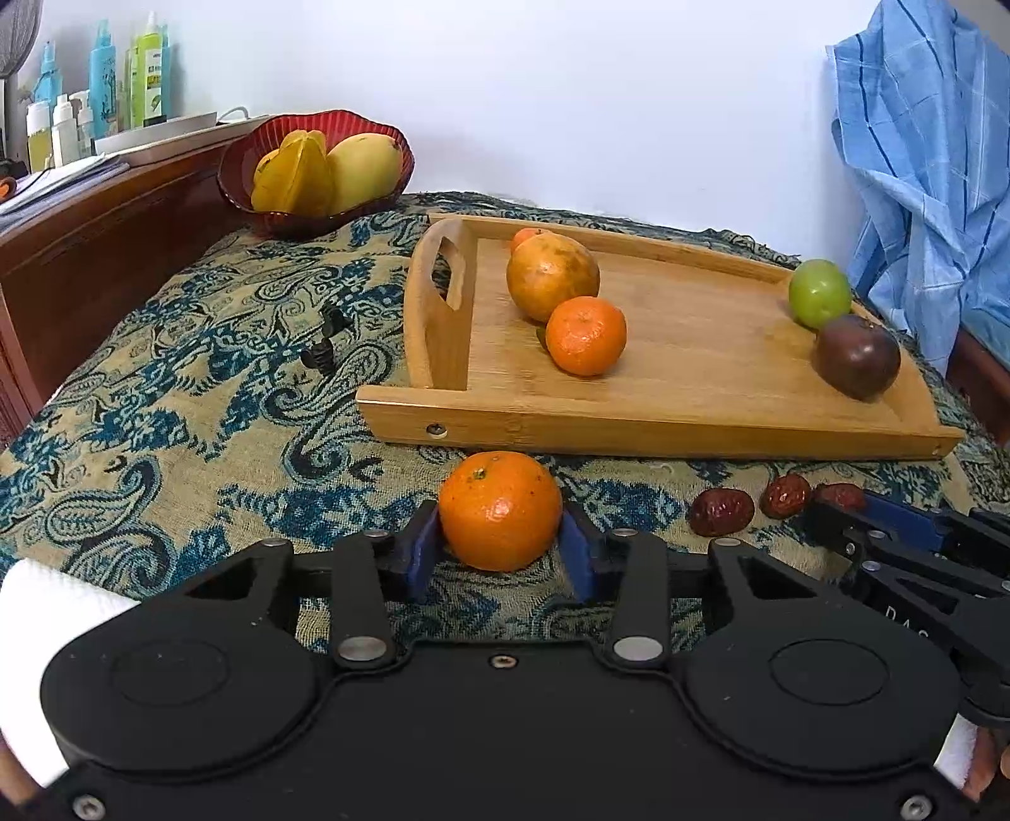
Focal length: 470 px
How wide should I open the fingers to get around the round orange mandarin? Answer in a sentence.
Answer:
In reality, the round orange mandarin is 37 mm wide.
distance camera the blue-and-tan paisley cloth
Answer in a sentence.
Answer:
The camera is separated from the blue-and-tan paisley cloth by 200 mm.
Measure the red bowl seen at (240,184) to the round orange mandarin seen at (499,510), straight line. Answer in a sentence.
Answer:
The 3D distance between the red bowl and the round orange mandarin comes to 458 mm.
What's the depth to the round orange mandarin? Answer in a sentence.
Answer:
In camera coordinates, the round orange mandarin has a depth of 133 mm.
